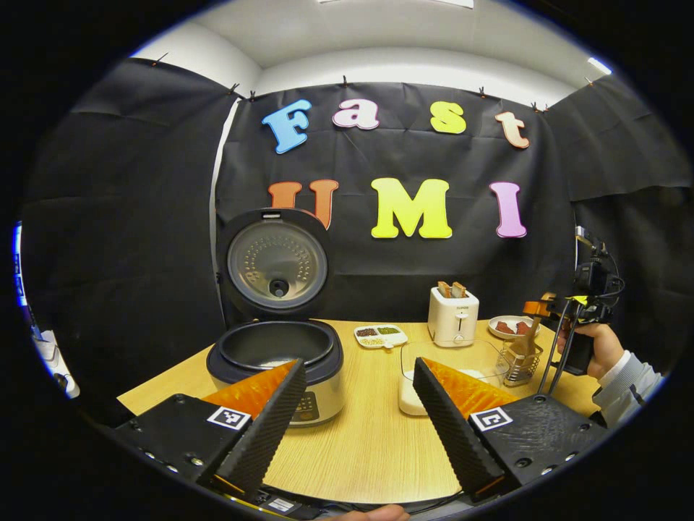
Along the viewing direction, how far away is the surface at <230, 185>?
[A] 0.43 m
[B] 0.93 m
[B]
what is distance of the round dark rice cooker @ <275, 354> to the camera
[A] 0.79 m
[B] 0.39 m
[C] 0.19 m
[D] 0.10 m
[B]
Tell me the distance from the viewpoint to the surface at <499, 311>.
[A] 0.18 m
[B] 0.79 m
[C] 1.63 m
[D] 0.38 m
[B]
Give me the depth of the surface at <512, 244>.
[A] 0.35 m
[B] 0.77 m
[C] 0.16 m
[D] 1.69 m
[B]
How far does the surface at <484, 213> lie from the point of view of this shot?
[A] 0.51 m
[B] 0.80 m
[B]
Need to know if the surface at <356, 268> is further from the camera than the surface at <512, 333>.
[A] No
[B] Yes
[B]
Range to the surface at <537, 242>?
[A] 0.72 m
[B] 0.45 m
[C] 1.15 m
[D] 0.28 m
[A]
